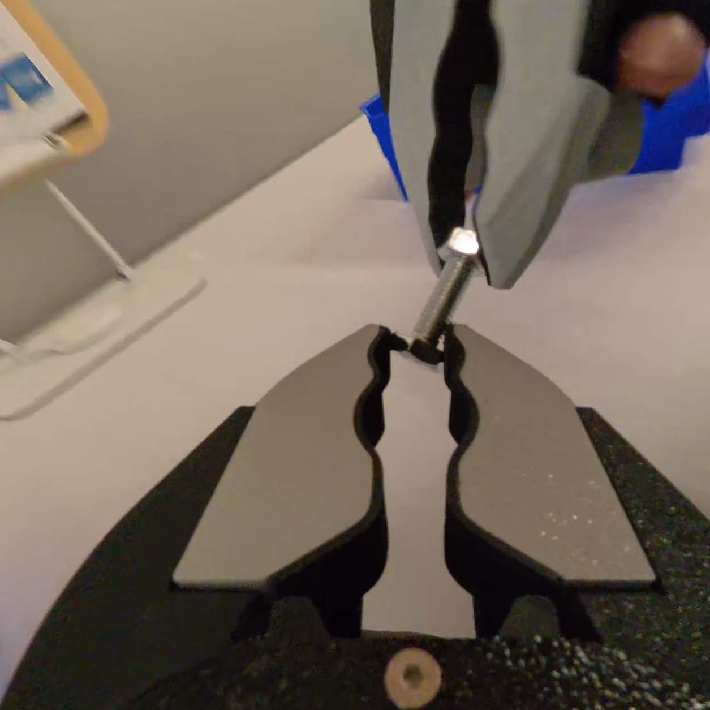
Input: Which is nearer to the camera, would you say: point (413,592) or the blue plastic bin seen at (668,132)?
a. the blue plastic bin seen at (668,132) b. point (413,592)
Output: b
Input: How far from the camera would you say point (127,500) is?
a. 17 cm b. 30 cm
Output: b
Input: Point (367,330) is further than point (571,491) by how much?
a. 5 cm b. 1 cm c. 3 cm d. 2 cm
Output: a
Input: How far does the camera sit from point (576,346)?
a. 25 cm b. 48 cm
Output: a
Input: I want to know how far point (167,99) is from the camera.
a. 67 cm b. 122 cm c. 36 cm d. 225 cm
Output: a
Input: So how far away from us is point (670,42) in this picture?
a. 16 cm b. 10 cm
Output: b
